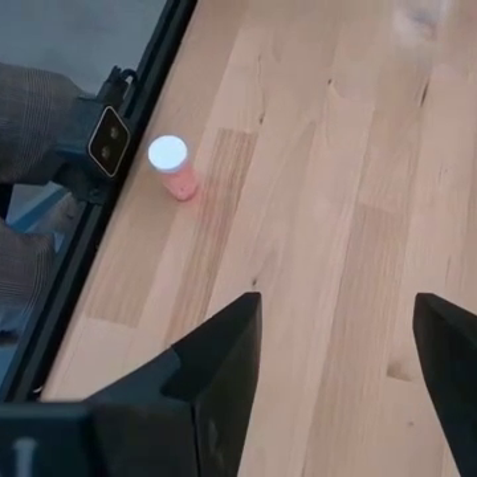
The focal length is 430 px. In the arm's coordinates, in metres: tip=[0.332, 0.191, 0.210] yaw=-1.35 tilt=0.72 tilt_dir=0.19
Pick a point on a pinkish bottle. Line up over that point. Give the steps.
Pinkish bottle: at (168, 150)
Going straight down, the gripper lands at: (305, 369)
Gap right in the image ≈ -0.097 m
Gap up in the image ≈ 0.141 m
Image right, in the arm's axes = (cos(yaw), sin(yaw)) = (cos(-1.35), sin(-1.35)) = (0.219, -0.976)
Image up, in the arm's axes = (-sin(yaw), cos(yaw)) = (0.976, 0.219)
Move = gap right × image right + gap up × image up = -0.097 × (0.219, -0.976) + 0.141 × (0.976, 0.219) = (0.116, 0.126) m
Goal = tip + move = (0.332, 0.191) + (0.116, 0.126) = (0.448, 0.317) m
Distance to move = √(0.116² + 0.126²) = 0.171 m
Lined up before the move (within 0.02 m)? 0.171 ≥ 0.02, so no
